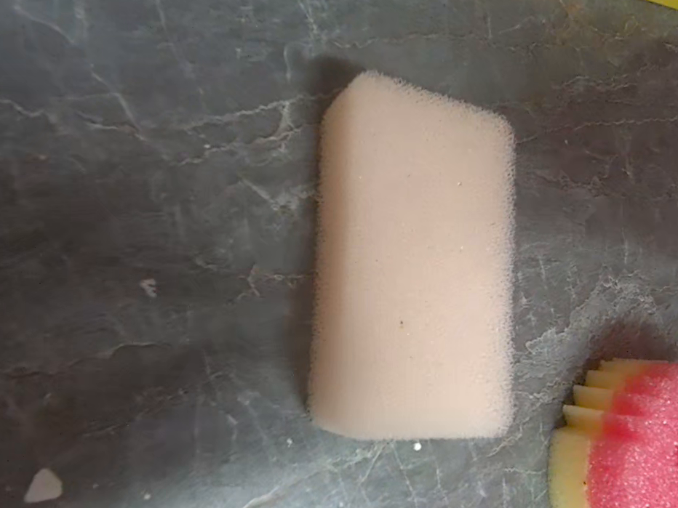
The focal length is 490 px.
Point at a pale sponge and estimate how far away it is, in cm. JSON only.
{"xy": [413, 264], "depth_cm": 16.3}
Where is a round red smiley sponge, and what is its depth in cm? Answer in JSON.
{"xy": [660, 464], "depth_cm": 19.5}
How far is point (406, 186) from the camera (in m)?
0.16
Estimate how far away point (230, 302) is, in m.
0.16
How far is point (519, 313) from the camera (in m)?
0.22
